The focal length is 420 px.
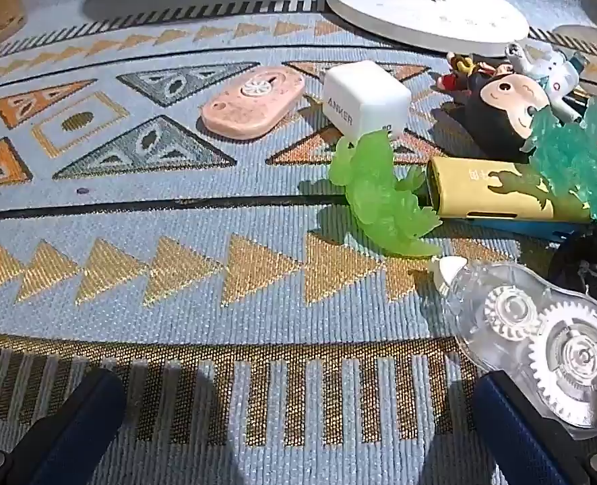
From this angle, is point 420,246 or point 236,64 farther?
point 236,64

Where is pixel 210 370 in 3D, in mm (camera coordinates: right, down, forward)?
(-26, 37, 115)

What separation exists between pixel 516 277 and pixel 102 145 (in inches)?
7.18

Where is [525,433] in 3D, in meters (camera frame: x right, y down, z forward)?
(0.051, 0.042, 0.075)

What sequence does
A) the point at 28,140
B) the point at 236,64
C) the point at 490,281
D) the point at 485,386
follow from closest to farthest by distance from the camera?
1. the point at 485,386
2. the point at 490,281
3. the point at 28,140
4. the point at 236,64

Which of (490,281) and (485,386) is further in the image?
(490,281)

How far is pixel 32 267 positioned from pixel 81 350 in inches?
1.79

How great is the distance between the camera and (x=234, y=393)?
11.1 cm

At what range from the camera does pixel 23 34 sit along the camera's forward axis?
0.286 metres

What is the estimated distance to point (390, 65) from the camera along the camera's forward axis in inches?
8.68

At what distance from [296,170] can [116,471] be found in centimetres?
12.7

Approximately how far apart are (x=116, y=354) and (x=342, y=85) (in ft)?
0.430

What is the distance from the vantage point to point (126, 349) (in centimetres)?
11.8

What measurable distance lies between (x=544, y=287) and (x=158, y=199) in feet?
0.471

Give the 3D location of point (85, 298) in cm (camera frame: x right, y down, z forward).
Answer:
(-7.3, 1.9, 12.8)

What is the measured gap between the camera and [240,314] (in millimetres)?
126

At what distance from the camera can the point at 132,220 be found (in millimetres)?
149

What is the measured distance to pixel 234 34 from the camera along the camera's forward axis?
245 millimetres

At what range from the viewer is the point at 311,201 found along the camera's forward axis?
0.507 feet

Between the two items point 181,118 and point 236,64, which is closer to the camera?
point 181,118

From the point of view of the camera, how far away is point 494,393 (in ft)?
0.304

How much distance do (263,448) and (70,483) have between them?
5.2 cm

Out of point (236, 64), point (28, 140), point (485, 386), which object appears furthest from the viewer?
point (236, 64)
